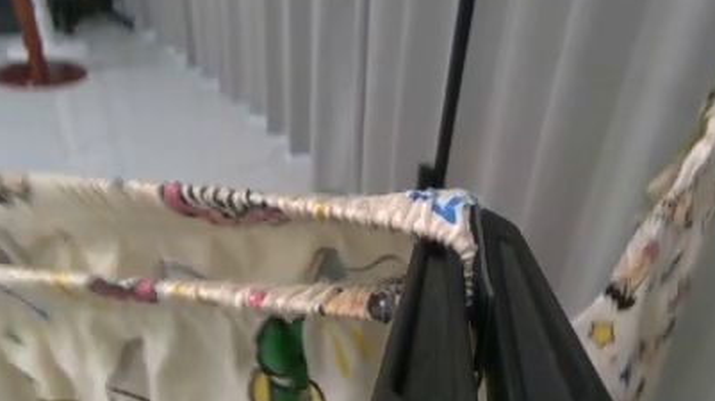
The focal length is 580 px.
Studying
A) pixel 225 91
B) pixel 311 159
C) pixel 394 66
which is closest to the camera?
pixel 394 66

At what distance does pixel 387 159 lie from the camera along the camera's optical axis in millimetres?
1917

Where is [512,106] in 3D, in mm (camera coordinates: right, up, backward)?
(409, 248, -1501)

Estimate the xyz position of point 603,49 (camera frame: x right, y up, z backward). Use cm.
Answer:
(54.8, 33.8, -125.5)

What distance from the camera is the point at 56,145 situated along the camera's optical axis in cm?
236.6

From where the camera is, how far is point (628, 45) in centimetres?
120.6

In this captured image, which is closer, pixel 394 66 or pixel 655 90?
pixel 655 90

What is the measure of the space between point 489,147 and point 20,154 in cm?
175.9

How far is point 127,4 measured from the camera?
358.0 centimetres

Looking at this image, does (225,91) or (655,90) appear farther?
(225,91)

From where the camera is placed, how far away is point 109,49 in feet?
10.46

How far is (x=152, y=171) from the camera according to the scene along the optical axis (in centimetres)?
224.9

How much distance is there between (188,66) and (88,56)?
0.50 metres

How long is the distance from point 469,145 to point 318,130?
26.35 inches

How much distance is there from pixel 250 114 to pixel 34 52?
102.5 cm

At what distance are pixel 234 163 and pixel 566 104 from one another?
1389 millimetres

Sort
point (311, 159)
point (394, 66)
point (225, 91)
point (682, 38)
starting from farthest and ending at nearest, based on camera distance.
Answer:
point (225, 91)
point (311, 159)
point (394, 66)
point (682, 38)

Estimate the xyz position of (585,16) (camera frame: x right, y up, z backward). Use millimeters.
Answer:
(510, 410, -1266)

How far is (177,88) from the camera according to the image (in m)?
2.87

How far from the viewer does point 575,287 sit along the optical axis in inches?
58.67

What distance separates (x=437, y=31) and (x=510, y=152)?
390 millimetres

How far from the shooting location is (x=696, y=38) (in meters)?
1.08
